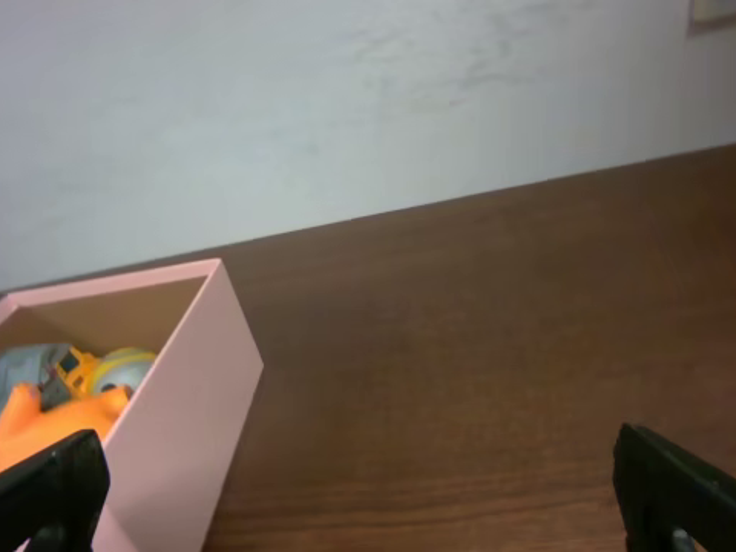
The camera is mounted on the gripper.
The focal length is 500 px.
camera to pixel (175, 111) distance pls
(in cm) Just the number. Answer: 56.1
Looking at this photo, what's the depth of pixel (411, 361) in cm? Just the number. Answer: 37.2
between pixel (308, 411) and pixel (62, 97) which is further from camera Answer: pixel (62, 97)
